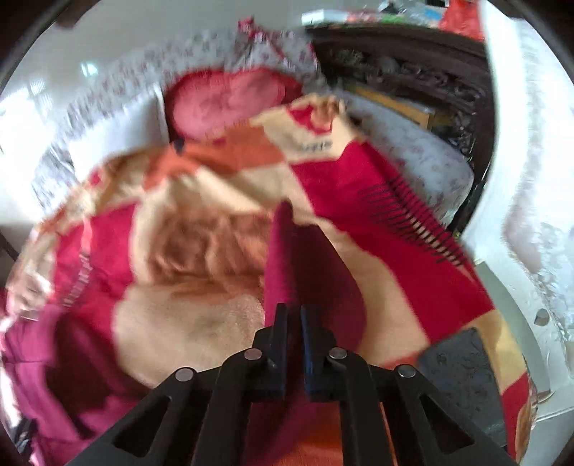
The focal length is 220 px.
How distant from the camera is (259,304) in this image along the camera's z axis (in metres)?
0.18

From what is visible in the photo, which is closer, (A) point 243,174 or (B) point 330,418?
(B) point 330,418

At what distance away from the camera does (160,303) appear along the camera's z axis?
169 mm

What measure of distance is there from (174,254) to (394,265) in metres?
0.23

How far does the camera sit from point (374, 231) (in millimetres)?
233

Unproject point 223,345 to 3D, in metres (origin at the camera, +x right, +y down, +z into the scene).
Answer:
(-0.049, 0.070, 0.155)

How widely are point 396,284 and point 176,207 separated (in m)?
0.27

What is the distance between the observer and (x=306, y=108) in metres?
0.41

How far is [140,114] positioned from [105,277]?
540 millimetres

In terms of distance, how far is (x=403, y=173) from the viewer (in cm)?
32.7

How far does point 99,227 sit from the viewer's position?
262 mm

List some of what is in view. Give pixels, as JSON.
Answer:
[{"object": "sleeve", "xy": [283, 258]}]

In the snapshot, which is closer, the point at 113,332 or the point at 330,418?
the point at 330,418

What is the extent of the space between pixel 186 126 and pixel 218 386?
68.4cm

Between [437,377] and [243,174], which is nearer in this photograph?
[437,377]

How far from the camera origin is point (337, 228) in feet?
0.80

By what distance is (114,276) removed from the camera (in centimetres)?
22.5

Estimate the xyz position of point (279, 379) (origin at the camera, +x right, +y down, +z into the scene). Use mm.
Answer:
(-3, 43, 68)
